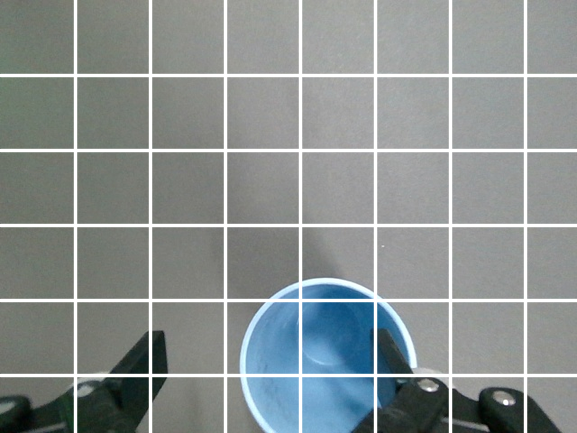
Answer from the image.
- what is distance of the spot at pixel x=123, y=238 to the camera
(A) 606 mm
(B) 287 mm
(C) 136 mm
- (B)
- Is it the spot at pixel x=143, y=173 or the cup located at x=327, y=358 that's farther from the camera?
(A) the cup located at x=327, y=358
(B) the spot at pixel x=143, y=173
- (B)
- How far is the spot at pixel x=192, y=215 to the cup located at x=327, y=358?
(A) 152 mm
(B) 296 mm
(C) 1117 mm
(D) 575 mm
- (A)
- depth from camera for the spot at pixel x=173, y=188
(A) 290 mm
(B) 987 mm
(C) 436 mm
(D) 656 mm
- (A)
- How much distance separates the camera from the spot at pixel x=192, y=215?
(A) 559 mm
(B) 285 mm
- (B)
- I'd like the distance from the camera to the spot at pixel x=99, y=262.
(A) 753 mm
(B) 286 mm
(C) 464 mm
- (B)
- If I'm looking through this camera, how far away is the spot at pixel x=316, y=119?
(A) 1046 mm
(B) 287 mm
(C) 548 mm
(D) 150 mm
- (B)
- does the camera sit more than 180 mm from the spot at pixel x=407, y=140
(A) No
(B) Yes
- (B)
